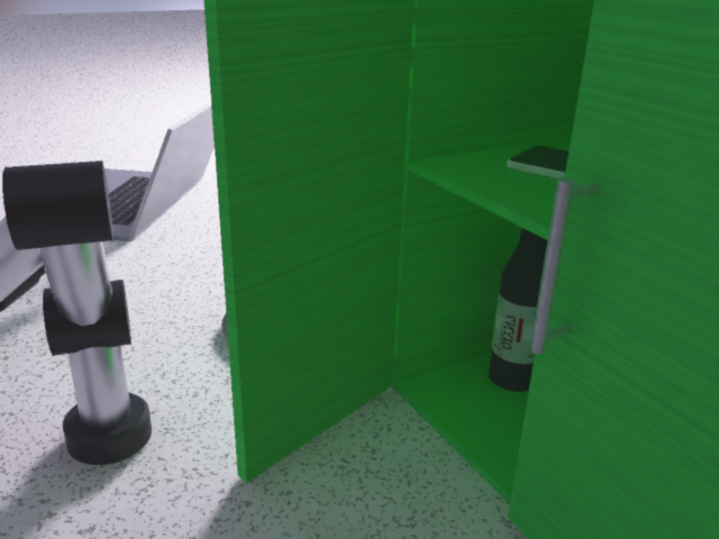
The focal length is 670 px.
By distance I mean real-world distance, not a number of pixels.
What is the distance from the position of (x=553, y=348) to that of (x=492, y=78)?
1.013 ft

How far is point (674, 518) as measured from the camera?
1.479 ft

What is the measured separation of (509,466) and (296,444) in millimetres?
220

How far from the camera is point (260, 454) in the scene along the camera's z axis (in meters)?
0.655

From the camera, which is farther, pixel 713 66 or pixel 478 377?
pixel 478 377

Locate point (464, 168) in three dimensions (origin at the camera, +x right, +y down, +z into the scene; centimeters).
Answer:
(10.4, -9.9, 65.6)

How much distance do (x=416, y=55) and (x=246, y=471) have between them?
0.432m

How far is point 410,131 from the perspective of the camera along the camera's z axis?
0.664 meters

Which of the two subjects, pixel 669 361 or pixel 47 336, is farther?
pixel 47 336

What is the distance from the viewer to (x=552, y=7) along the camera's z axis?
690mm

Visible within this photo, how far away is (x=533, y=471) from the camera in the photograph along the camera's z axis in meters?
0.575

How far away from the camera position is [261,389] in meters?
0.626

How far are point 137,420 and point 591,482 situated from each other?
442 millimetres

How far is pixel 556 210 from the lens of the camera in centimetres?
44.2

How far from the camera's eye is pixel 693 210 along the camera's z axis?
39.3cm

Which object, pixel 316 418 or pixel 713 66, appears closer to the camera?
pixel 713 66

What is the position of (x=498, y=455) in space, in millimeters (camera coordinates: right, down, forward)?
(144, 192, 689)
